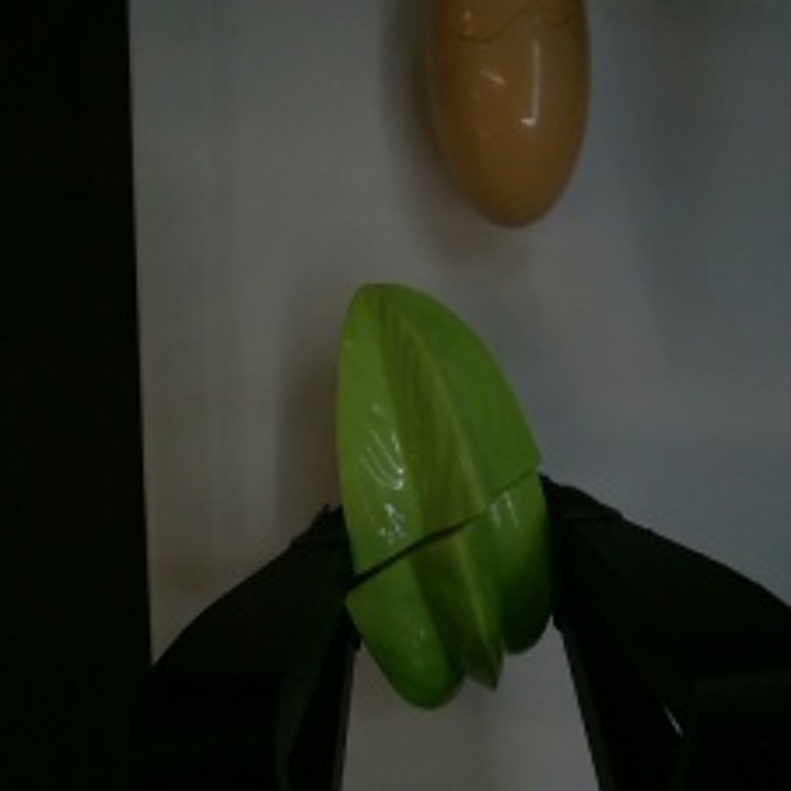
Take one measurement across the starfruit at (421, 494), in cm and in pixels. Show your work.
True size: about 4.0 cm
Opposite edges: (343, 501), (539, 486)
Size in the image = sqrt((539 - 343)^2 + (501 - 486)^2) = 197 px
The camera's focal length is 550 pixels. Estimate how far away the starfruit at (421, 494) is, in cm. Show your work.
Depth = focal length * true size / size in the image = 550 * 4.0 / 197 = 11.2 cm
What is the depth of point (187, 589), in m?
0.169
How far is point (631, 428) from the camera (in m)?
0.182
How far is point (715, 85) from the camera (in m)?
0.183
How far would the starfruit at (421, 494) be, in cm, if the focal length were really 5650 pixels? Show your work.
Depth = focal length * true size / size in the image = 5650 * 4.0 / 197 = 114.7 cm
